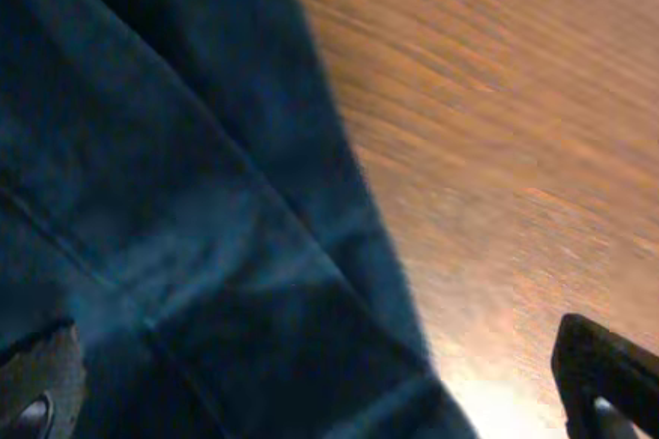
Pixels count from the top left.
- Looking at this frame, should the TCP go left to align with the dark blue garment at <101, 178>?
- Yes.
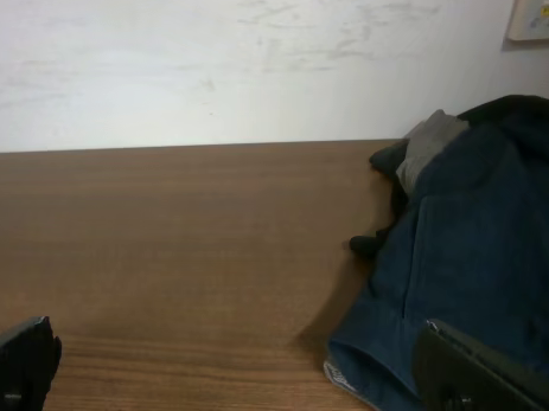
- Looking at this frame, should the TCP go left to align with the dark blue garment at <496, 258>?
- No.
